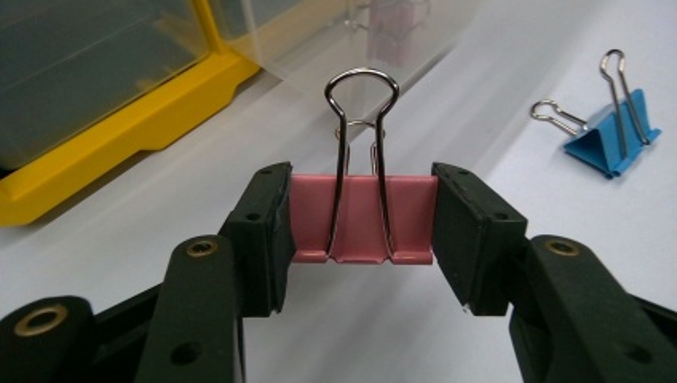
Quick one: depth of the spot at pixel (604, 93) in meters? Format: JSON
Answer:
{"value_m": 0.200}
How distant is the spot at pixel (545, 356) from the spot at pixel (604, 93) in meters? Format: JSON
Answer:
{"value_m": 0.201}
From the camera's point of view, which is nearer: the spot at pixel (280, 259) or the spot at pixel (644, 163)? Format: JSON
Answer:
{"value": "spot at pixel (280, 259)"}
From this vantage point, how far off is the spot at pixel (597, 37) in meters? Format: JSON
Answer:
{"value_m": 0.231}
